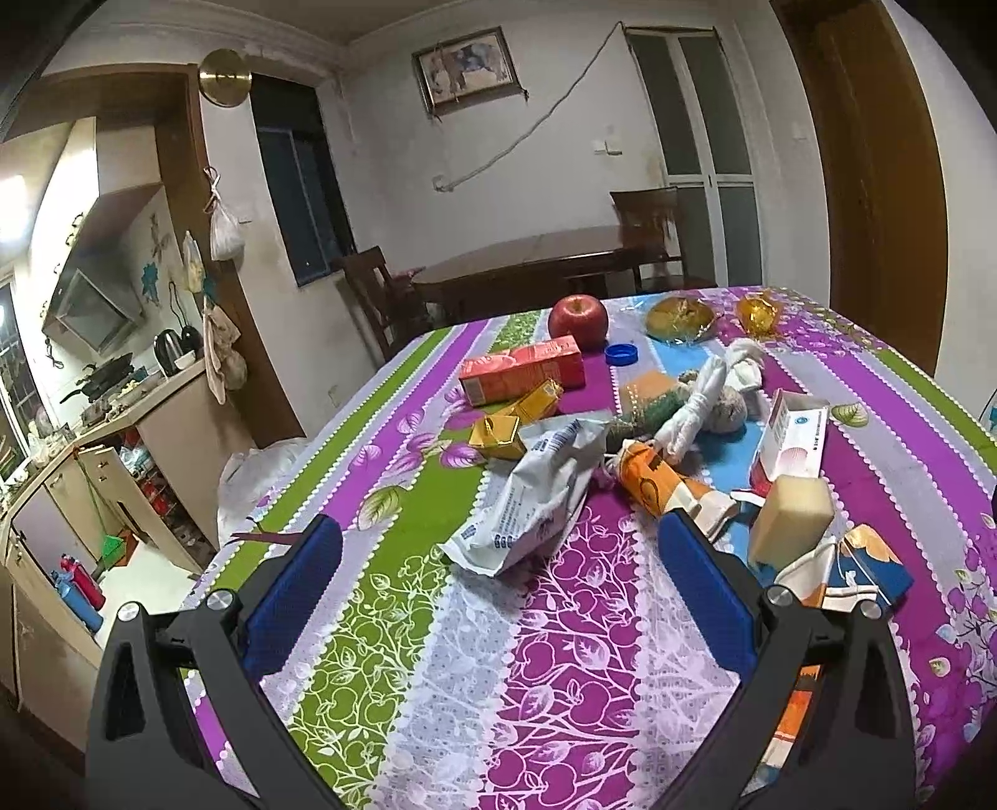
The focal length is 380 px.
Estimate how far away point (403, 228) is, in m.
2.345
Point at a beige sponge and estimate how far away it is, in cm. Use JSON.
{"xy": [791, 514], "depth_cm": 14.6}
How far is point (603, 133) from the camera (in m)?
1.861
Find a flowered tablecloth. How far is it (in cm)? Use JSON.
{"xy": [561, 672], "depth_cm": 15.6}
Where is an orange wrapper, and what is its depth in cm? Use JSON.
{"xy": [654, 483], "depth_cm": 20.5}
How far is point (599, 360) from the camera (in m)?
0.462
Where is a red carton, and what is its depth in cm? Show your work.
Position in the image: (524, 371)
Opposite edges: (460, 385), (582, 359)
Span in pixels = √((582 - 460)² + (385 - 359)²) = 125 px
True span ≈ 13.5 cm
Depth = focal length · true span / span in pixels = 380 · 13.5 / 125 = 41.0 cm
